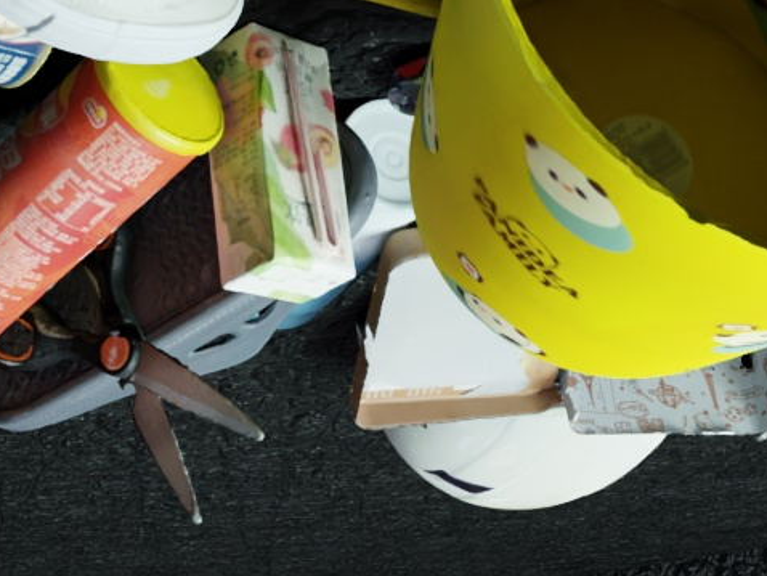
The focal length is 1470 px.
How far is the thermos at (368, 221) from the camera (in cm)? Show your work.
Edge pixels: (379, 98), (306, 324)
Real span parallel to the image plane ≈ 13.7 cm
Apparent span = sqrt((379 - 306)^2 + (324 - 98)^2) = 237 px
Depth = focal length * real span / apparent span = 1470 * 13.7 / 237 = 85.0 cm
